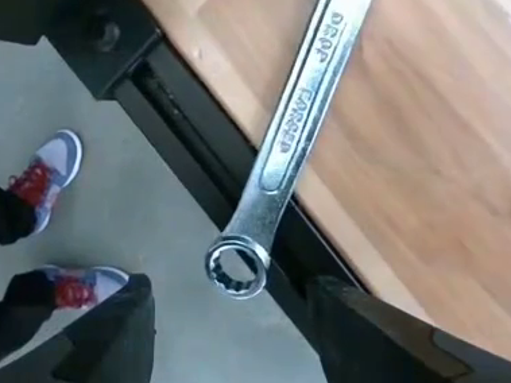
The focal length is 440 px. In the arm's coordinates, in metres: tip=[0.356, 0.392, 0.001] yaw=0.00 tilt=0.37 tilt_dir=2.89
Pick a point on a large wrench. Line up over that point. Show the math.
Large wrench: pixel (293, 122)
Spot straight below the gripper: (237, 291)
Gap right in the picture ≈ 0.011 m
Gap up in the picture ≈ 0.041 m
Picture right, in the arm's axes = (cos(yaw), sin(yaw)) = (cos(0.00), sin(0.00)) = (1.000, 0.000)
Picture up, in the arm's axes = (-sin(yaw), cos(yaw)) = (0.000, 1.000)
Move = gap right * picture right + gap up * picture up = 0.011 * (1.000, 0.000) + 0.041 * (0.000, 1.000) = (0.011, 0.041) m
Target = tip + move = (0.356, 0.392) + (0.011, 0.041) = (0.367, 0.433) m
Length of the move = sqrt(0.011^2 + 0.041^2) = 0.042 m
Lined up before moving (within 0.02 m)? 0.042 >= 0.02, so no
